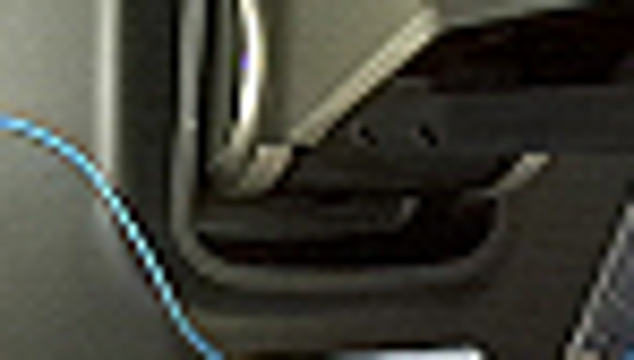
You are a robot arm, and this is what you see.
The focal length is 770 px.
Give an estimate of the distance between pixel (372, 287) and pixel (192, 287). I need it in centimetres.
10.1 cm
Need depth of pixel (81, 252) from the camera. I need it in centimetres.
39.7 cm
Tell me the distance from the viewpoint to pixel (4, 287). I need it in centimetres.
37.7 cm
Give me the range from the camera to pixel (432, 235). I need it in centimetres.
51.1 cm
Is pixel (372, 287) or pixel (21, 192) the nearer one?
pixel (21, 192)
